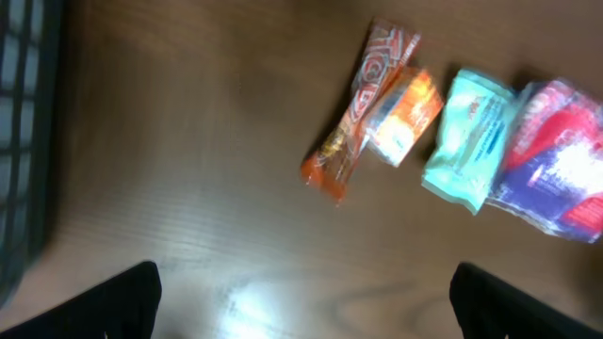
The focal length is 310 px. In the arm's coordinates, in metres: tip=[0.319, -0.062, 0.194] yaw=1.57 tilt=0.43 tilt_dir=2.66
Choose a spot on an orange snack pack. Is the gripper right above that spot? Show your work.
Orange snack pack: at (327, 168)
Where the gripper would land: (258, 187)
Error right in the image ≈ 0.060 m
Error up in the image ≈ 0.021 m
Image right, in the arm's axes = (cos(yaw), sin(yaw)) = (cos(1.57), sin(1.57)) = (0.001, 1.000)
Image up, in the arm's axes = (-sin(yaw), cos(yaw)) = (-1.000, 0.001)
Move = error right × image right + error up × image up = 0.060 × (0.001, 1.000) + 0.021 × (-1.000, 0.001) = (-0.021, 0.060) m
Target = tip + move = (0.319, -0.062) + (-0.021, 0.060) = (0.298, -0.002) m
Length of the move = √((-0.021)² + 0.060²) = 0.064 m
Lined up (within 0.02 m)? 0.064 ≥ 0.02, so no
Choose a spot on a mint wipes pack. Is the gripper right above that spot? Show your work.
Mint wipes pack: at (482, 104)
Where the gripper would land: (258, 187)
Error right in the image ≈ 0.206 m
Error up in the image ≈ 0.081 m
Image right, in the arm's axes = (cos(yaw), sin(yaw)) = (cos(1.57), sin(1.57)) = (0.001, 1.000)
Image up, in the arm's axes = (-sin(yaw), cos(yaw)) = (-1.000, 0.001)
Move = error right × image right + error up × image up = 0.206 × (0.001, 1.000) + 0.081 × (-1.000, 0.001) = (-0.081, 0.206) m
Target = tip + move = (0.319, -0.062) + (-0.081, 0.206) = (0.238, 0.144) m
Length of the move = √((-0.081)² + 0.206²) = 0.221 m
Lined up (within 0.02 m)? 0.221 ≥ 0.02, so no
